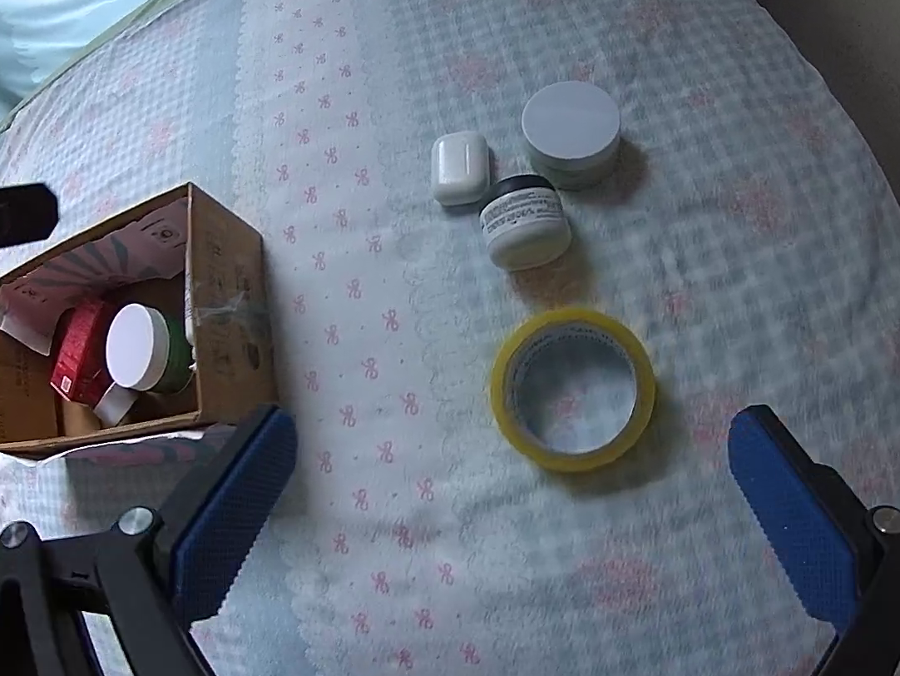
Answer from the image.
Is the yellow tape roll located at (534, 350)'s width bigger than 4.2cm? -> Yep
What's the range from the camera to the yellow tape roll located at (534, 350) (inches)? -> Approx. 12.1in
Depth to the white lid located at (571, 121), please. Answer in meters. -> Approx. 0.334m
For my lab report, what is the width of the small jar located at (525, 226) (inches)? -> Approx. 2.0in
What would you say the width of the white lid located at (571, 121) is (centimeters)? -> Approx. 6.6cm
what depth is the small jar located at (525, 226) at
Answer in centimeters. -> Approx. 30.5cm
